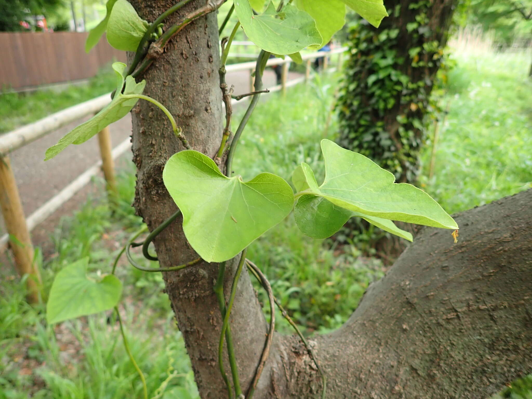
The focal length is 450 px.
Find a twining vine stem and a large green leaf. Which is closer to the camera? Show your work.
Twining vine stem: at (249, 111), depth ≈ 36.1 cm
Large green leaf: at (371, 190), depth ≈ 30.4 cm
Compare the depths: 30.4 < 36.1
Answer: large green leaf
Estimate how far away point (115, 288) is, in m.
0.464
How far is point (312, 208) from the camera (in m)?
0.318
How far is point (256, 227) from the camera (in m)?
0.281
